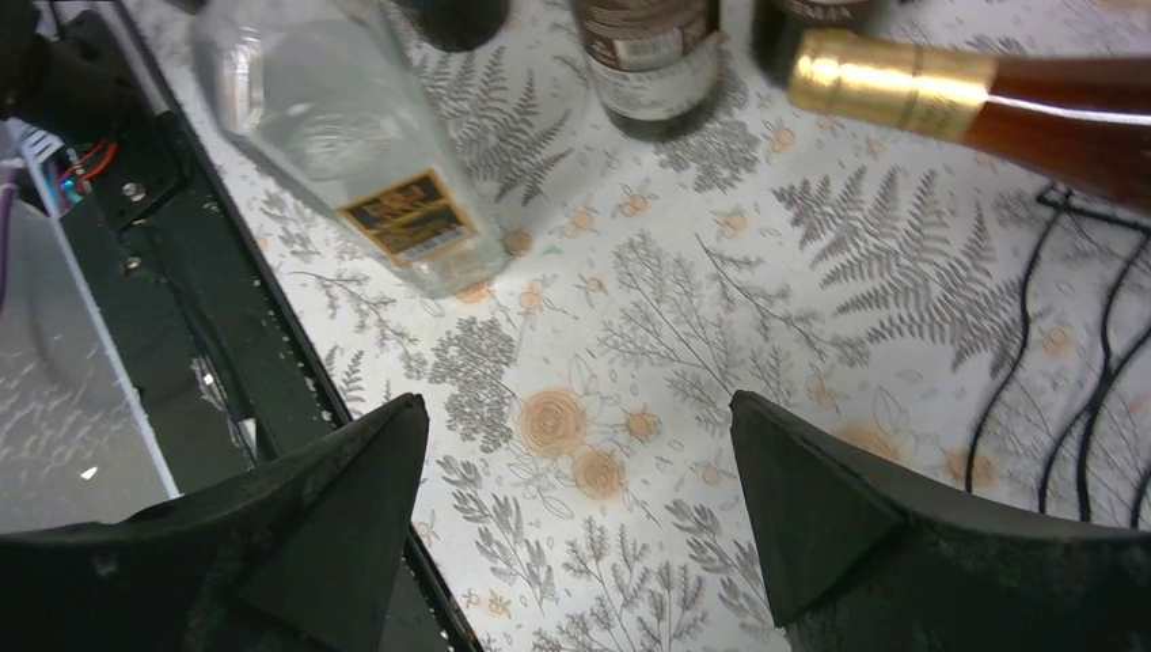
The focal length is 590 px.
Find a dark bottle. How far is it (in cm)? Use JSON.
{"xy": [653, 37], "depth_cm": 26.5}
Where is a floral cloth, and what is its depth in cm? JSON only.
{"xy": [781, 257], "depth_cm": 34.3}
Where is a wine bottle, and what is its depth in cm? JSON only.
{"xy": [781, 40], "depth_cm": 31.7}
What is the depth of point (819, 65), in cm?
20.9
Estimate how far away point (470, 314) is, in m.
0.38
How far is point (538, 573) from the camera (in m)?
0.34
